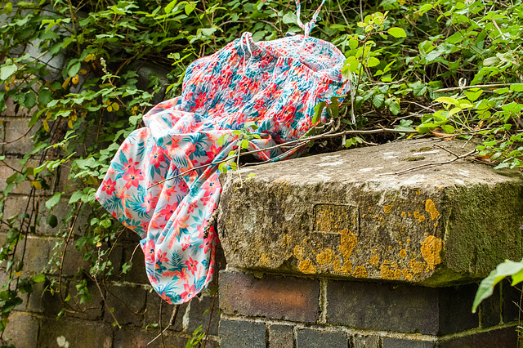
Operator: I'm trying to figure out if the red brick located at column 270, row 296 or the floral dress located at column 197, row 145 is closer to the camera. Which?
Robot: The red brick.
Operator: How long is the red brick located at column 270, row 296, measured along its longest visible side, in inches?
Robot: ~7.8 in.
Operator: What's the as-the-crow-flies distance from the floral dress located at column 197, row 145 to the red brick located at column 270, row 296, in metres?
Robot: ~0.405 m.
